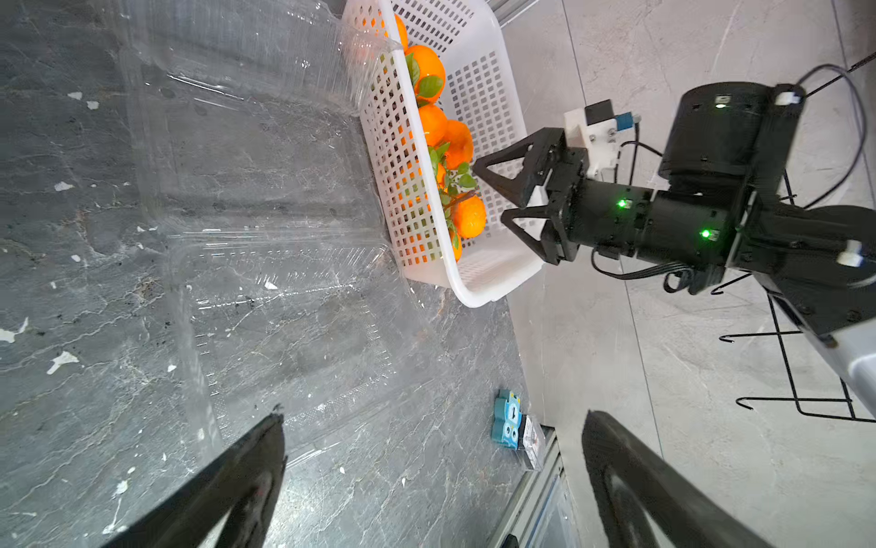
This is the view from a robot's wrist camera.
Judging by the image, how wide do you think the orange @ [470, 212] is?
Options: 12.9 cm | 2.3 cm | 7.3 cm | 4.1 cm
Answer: 4.1 cm
